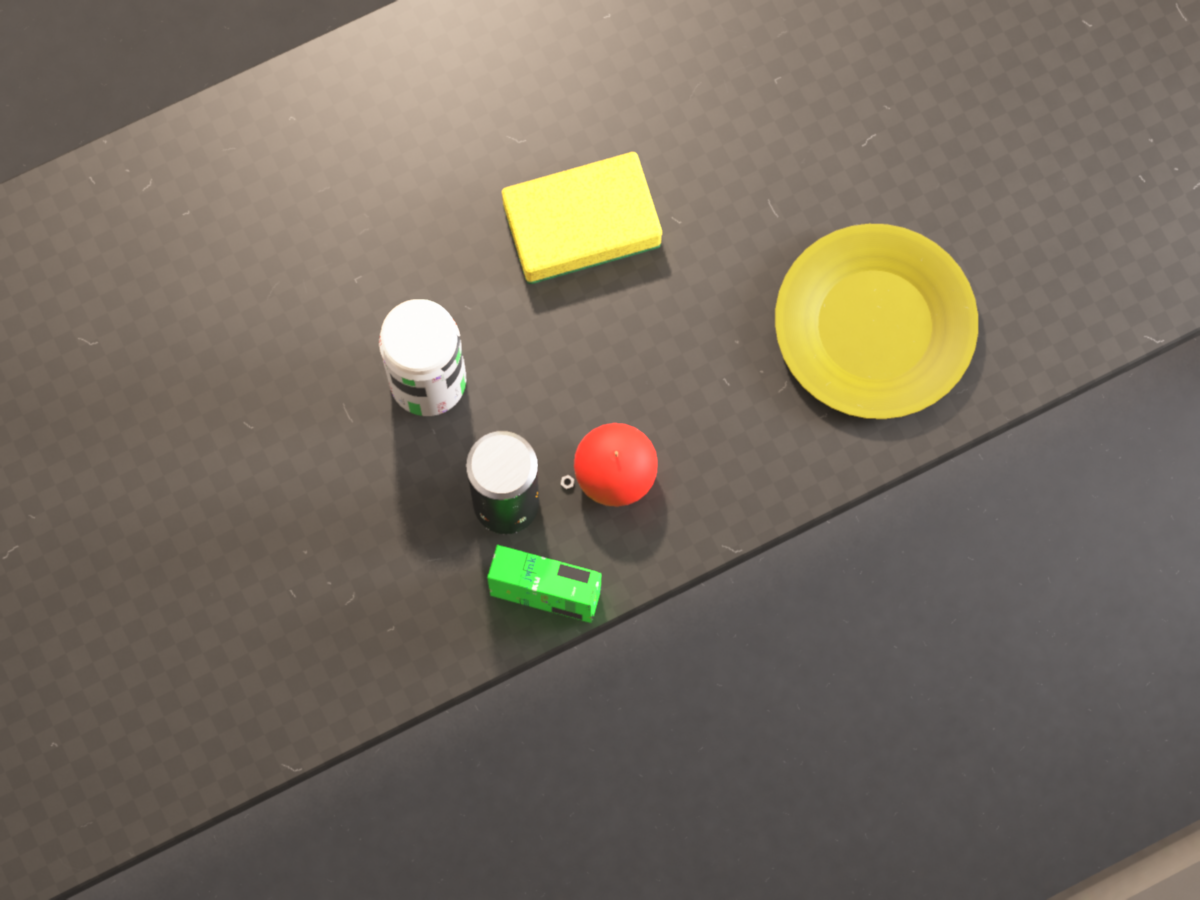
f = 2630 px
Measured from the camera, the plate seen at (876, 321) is 2.15 meters away.
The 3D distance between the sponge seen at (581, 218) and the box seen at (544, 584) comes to 0.31 meters.
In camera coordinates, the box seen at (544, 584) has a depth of 2.02 meters.
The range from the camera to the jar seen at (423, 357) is 2.00 meters.
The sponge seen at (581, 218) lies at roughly 2.13 meters from the camera.
